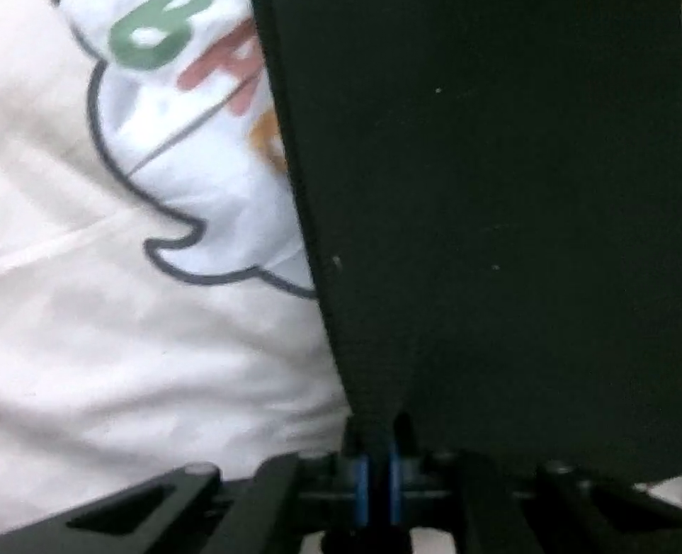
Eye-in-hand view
<question>Tell me how far into the scene the black garment at (489, 176) sits, measured from the camera.
1: 121 mm
2: 215 mm</question>
<answer>2: 215 mm</answer>
<question>Tell me if the surface at (379, 480) is nearer to the camera than 260 mm.
1: No
2: Yes</question>
<answer>2: Yes</answer>
<question>Please tell me the depth of the surface at (481, 293) as seen from the camera.
1: 125 mm
2: 211 mm
3: 74 mm</question>
<answer>2: 211 mm</answer>
<question>Answer this for the image: the surface at (212, 510) closer to the camera than the surface at (148, 539)?
1: Yes
2: No</question>
<answer>2: No</answer>
<question>The surface at (583, 235): more than 170 mm from the lens or not?
1: No
2: Yes</question>
<answer>2: Yes</answer>
<question>What distance separates the surface at (149, 538) from the camera?
1: 40 mm
2: 23 mm
3: 69 mm</question>
<answer>3: 69 mm</answer>
<question>Could you estimate how far the surface at (576, 504) is from the camera?
1: 146 mm
2: 77 mm</question>
<answer>2: 77 mm</answer>
